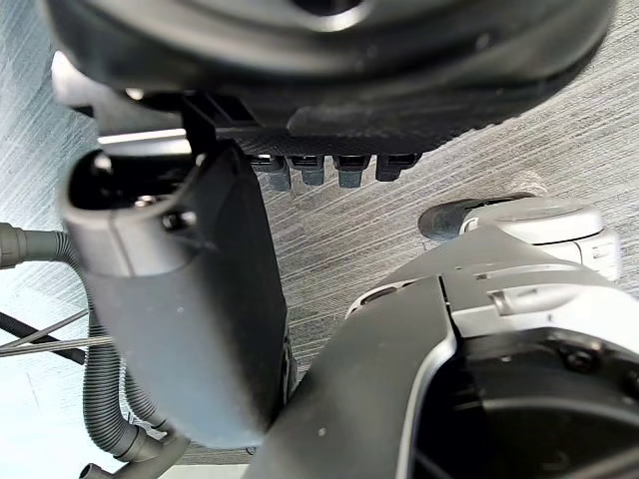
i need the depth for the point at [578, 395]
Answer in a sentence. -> Along the camera's viewing axis, the point at [578, 395] is 0.064 meters out.
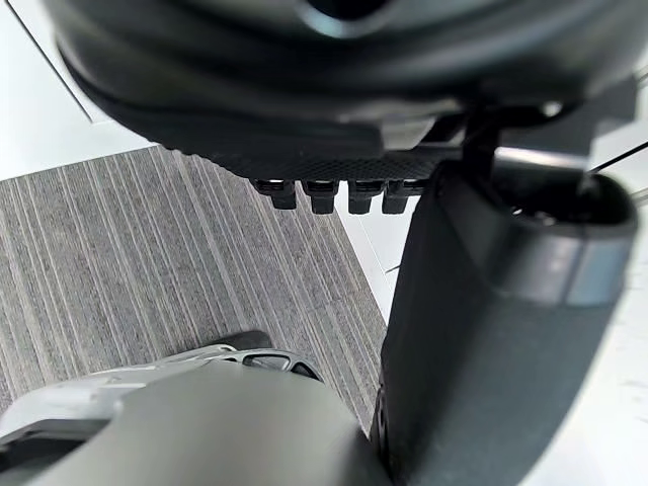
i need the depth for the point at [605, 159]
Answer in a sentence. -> Along the camera's viewing axis, the point at [605, 159] is 0.203 meters out.
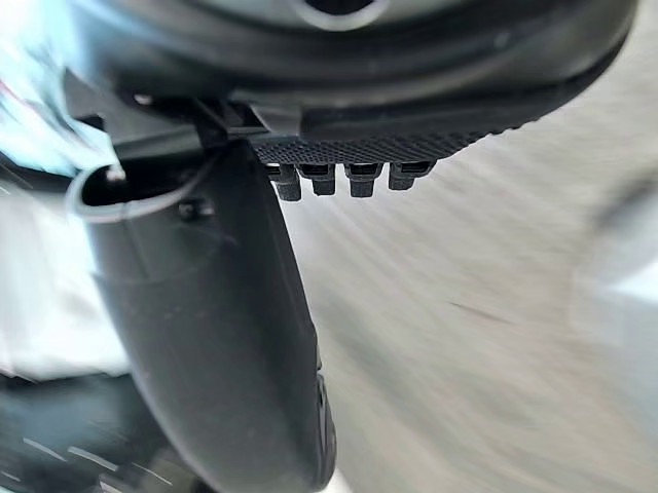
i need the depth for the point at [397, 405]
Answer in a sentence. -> Along the camera's viewing axis, the point at [397, 405] is 0.662 meters out.
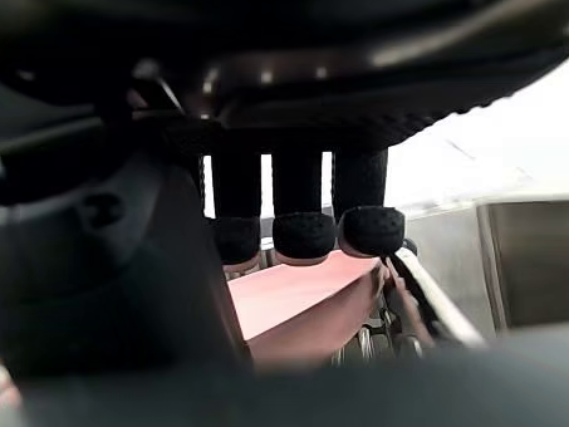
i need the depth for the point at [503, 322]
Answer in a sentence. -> Along the camera's viewing axis, the point at [503, 322] is 0.266 meters out.
